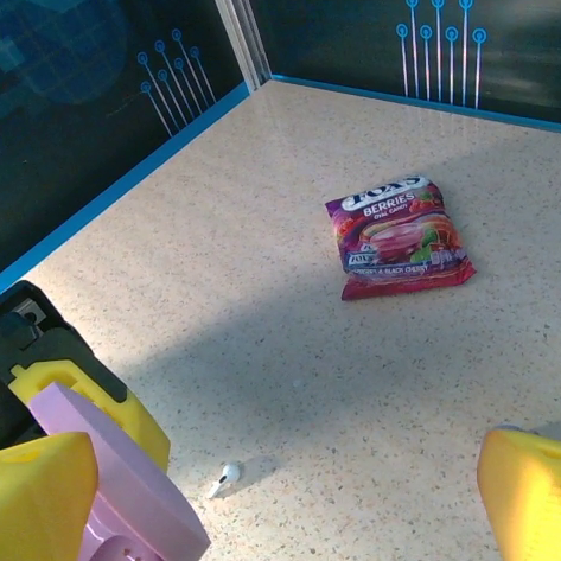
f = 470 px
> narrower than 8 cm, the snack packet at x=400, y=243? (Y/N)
N
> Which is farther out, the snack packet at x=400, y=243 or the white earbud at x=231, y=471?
snack packet
